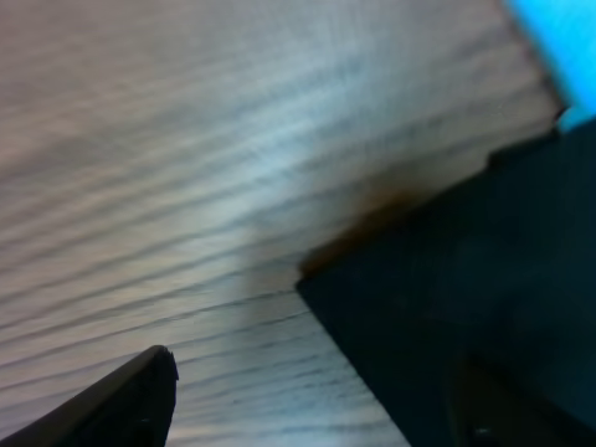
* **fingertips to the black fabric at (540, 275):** 8.9 centimetres
